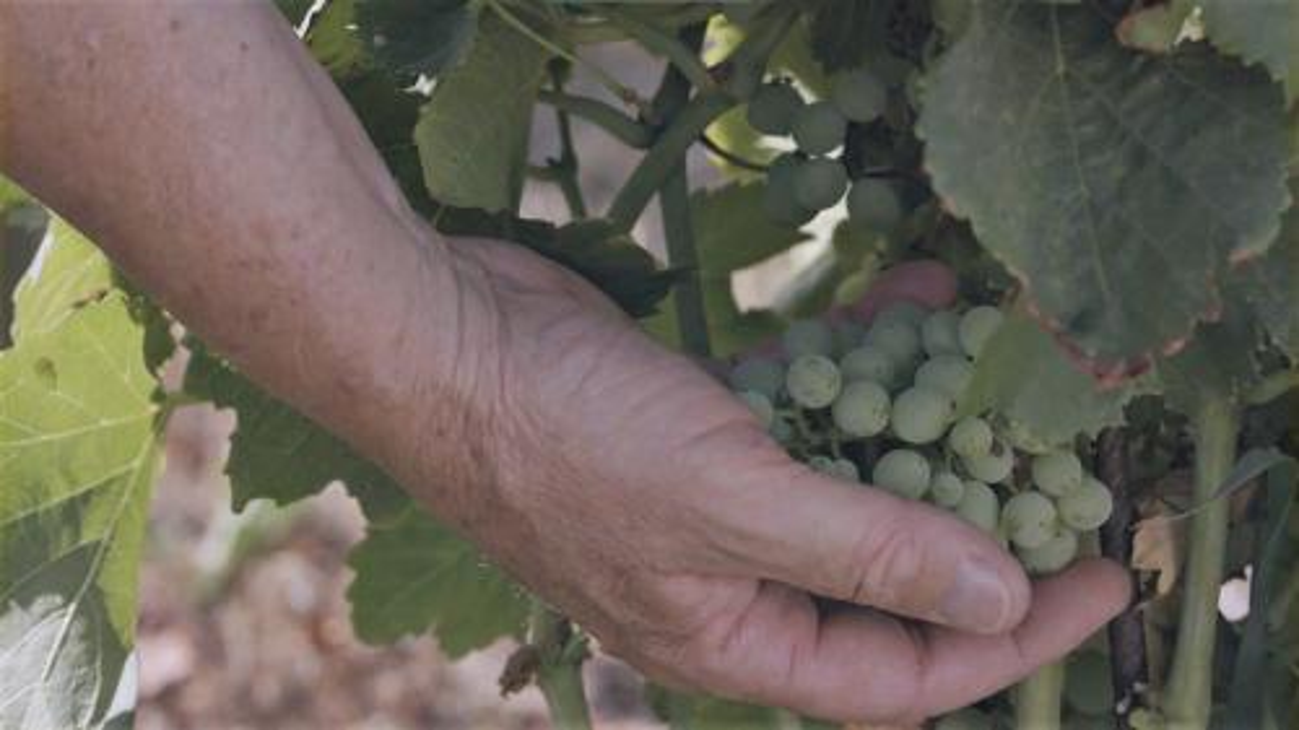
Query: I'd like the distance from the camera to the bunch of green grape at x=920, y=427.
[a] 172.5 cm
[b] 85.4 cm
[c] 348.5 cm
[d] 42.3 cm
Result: [b] 85.4 cm
